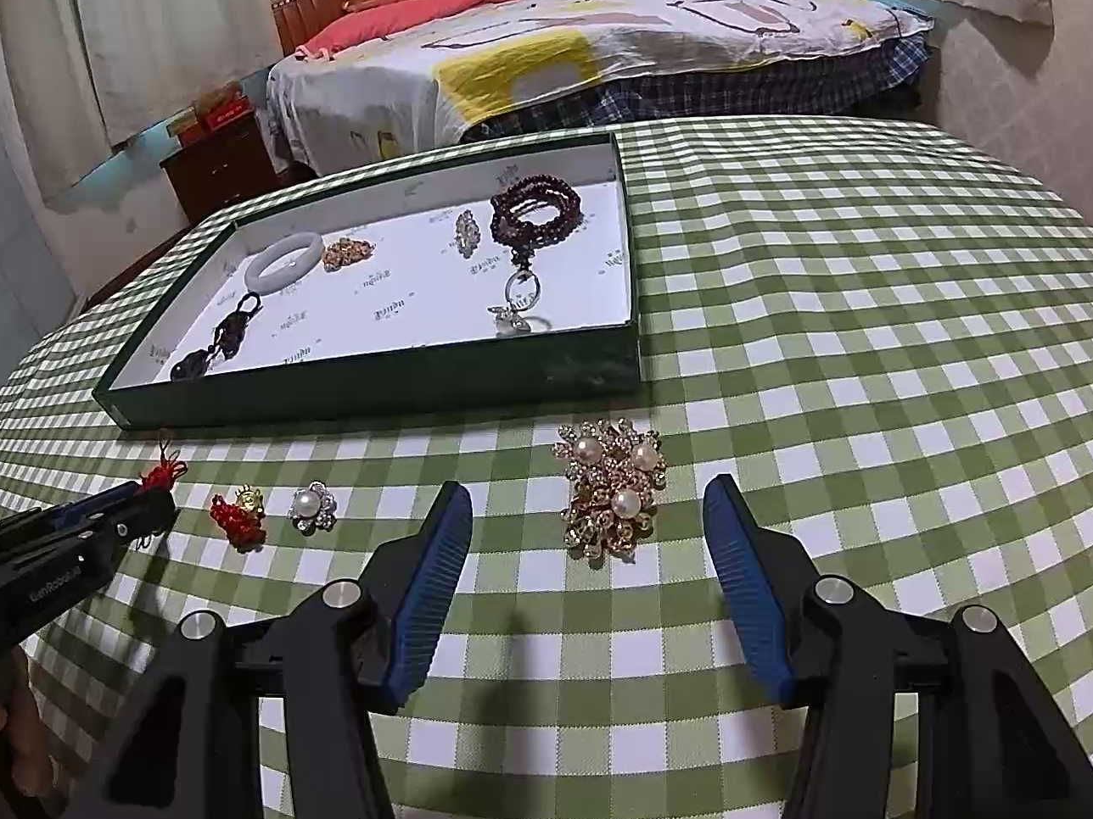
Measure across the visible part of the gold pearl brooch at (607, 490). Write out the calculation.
Real span ≈ 3.2 cm
Edge pixels: (571, 494), (665, 484)
Apparent span = √((665 - 571)² + (494 - 484)²) = 95 px
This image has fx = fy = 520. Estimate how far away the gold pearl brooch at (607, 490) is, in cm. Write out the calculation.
Distance = focal length · real span / apparent span = 520 · 3.2 / 95 = 17.5 cm
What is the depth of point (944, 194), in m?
0.294
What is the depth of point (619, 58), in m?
0.613
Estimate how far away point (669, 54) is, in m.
0.661
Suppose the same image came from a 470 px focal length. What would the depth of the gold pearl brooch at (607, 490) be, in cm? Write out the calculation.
Distance = focal length · real span / apparent span = 470 · 3.2 / 95 = 15.8 cm
